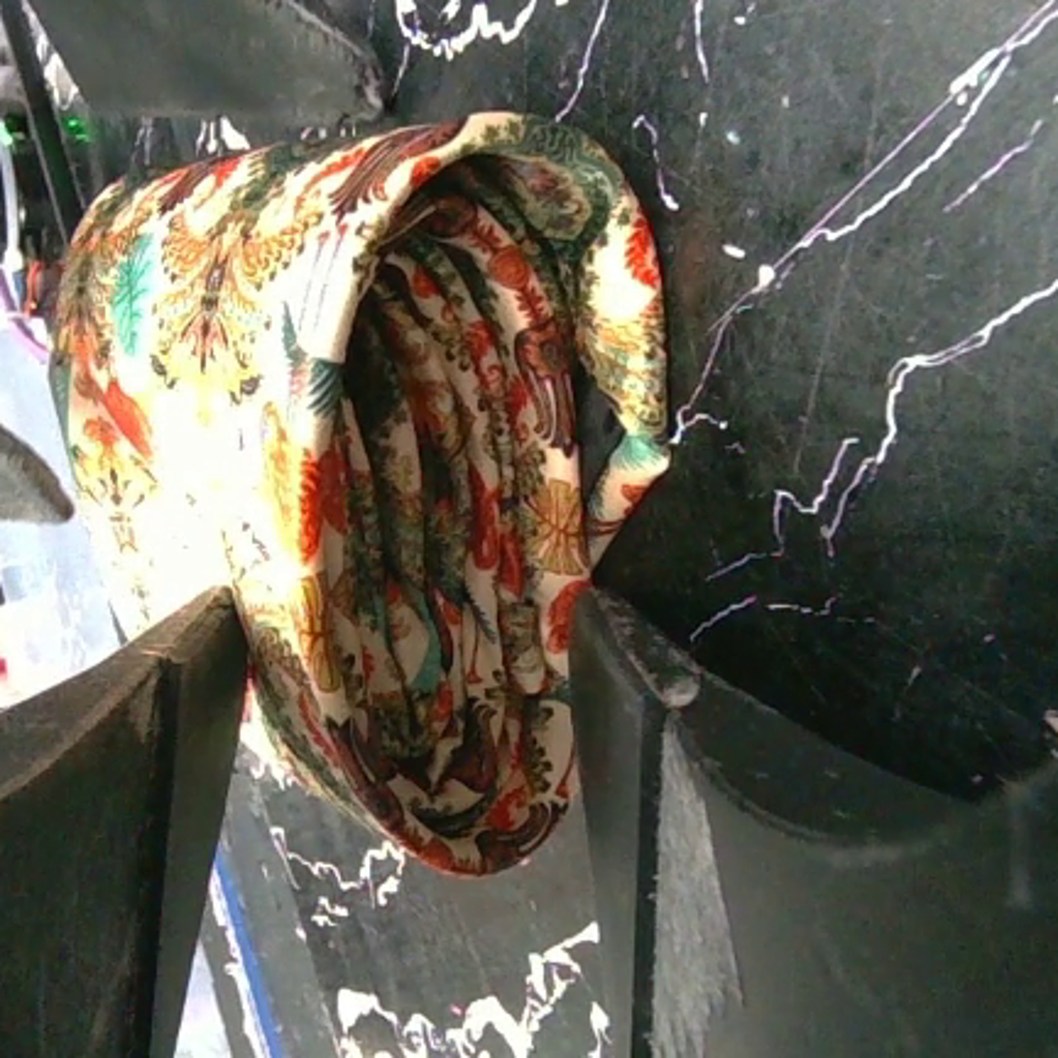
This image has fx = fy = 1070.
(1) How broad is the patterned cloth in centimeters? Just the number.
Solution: 8.1
